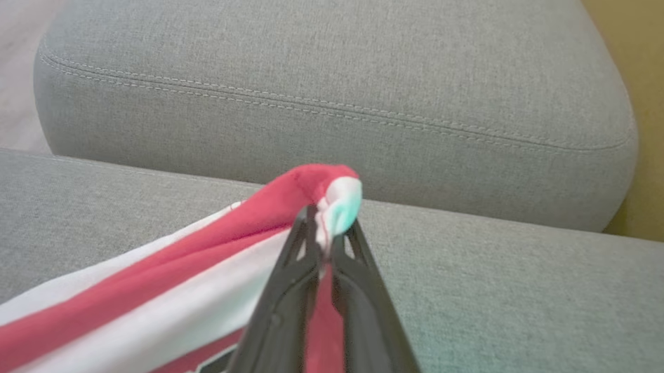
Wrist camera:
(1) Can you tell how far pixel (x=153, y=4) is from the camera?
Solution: 0.292 m
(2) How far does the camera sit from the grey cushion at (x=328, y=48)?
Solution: 0.275 m
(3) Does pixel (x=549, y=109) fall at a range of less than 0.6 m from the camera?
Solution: yes
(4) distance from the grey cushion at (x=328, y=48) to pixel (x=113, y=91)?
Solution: 0.178 m
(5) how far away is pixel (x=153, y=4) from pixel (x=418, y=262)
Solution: 0.303 m
